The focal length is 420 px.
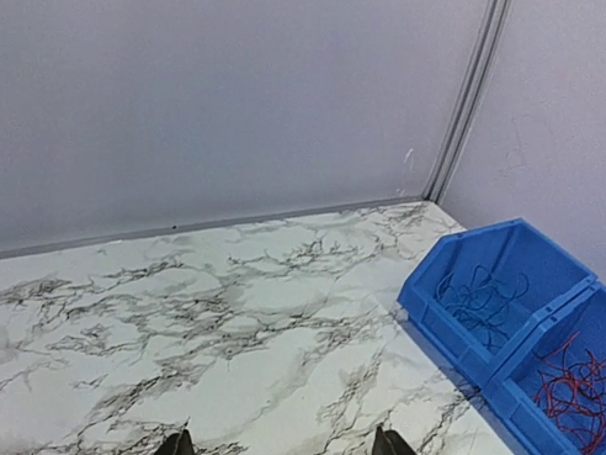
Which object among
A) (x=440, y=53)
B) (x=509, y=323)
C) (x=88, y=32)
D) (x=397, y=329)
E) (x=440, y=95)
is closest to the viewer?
(x=88, y=32)

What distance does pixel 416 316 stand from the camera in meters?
0.465

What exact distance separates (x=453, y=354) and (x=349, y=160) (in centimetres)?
38.0

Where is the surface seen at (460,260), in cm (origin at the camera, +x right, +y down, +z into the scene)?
(19.8, 4.1, 50.0)

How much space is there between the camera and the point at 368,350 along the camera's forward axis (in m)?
0.448

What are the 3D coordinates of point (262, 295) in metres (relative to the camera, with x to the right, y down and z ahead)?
(-0.047, 0.080, 0.488)

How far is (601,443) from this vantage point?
337 millimetres

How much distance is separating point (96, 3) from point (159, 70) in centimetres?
11.4

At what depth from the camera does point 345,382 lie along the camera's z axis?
1.321ft

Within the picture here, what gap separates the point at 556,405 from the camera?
1.341ft

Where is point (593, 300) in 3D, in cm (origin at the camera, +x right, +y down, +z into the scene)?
(39.2, 9.5, 46.3)

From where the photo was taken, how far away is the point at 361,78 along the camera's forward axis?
0.611m

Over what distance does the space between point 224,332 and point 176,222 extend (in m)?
0.220

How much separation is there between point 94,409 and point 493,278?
0.550 meters

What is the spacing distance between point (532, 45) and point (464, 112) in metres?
0.194

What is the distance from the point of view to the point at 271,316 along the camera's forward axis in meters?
0.462

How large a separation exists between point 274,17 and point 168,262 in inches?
13.35

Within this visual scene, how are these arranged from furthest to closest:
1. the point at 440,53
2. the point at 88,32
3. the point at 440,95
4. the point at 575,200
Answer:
the point at 440,95 → the point at 440,53 → the point at 575,200 → the point at 88,32

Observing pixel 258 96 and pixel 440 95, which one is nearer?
pixel 258 96

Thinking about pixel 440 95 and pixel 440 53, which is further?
pixel 440 95

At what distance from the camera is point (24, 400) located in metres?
0.293

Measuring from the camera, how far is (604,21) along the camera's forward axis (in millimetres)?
506

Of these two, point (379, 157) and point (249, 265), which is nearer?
point (249, 265)
